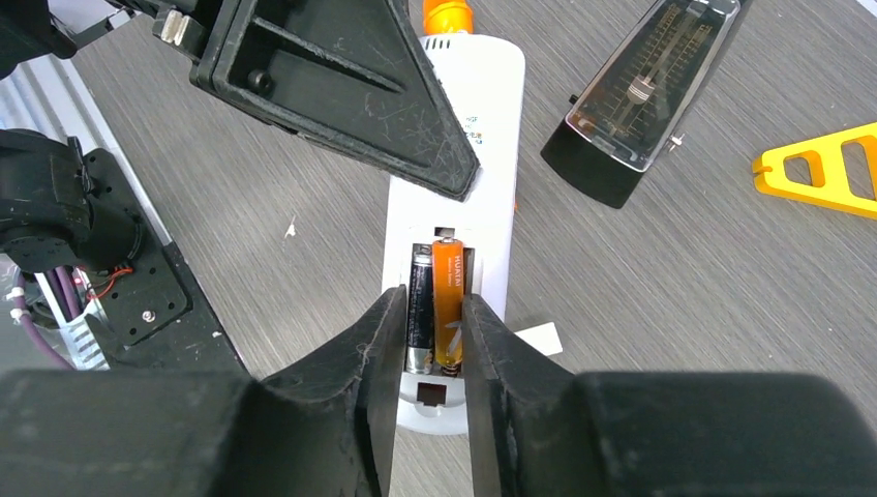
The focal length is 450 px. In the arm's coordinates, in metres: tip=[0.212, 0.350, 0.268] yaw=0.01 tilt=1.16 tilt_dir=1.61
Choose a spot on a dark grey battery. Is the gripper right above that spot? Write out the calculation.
Dark grey battery: pixel (421, 311)
Going straight down, the gripper lands at: (431, 300)
Gap right in the image ~ -0.004 m
Gap up in the image ~ -0.003 m
Image right, in the arm's axes = (cos(yaw), sin(yaw)) = (cos(0.01), sin(0.01)) = (1.000, 0.010)
Image up, in the arm's axes = (-sin(yaw), cos(yaw)) = (-0.010, 1.000)
Move = gap right * image right + gap up * image up = -0.004 * (1.000, 0.010) + (-0.003) * (-0.010, 1.000) = (-0.004, -0.003) m
Target = tip + move = (0.212, 0.350) + (-0.004, -0.003) = (0.208, 0.347) m
Distance to move = sqrt((-0.004)**2 + (-0.003)**2) = 0.005 m
Lined up (within 0.02 m)? 0.005 < 0.02, so yes
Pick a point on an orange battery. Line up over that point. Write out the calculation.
Orange battery: pixel (449, 268)
Going straight down, the gripper lands at: (431, 300)
Gap right in the image ~ 0.006 m
Gap up in the image ~ 0.010 m
Image right, in the arm's axes = (cos(yaw), sin(yaw)) = (cos(0.01), sin(0.01)) = (1.000, 0.010)
Image up, in the arm's axes = (-sin(yaw), cos(yaw)) = (-0.010, 1.000)
Move = gap right * image right + gap up * image up = 0.006 * (1.000, 0.010) + 0.010 * (-0.010, 1.000) = (0.006, 0.010) m
Target = tip + move = (0.212, 0.350) + (0.006, 0.010) = (0.218, 0.360) m
Distance to move = sqrt(0.006**2 + 0.010**2) = 0.012 m
Already lined up (within 0.02 m)? 0.012 < 0.02, so yes
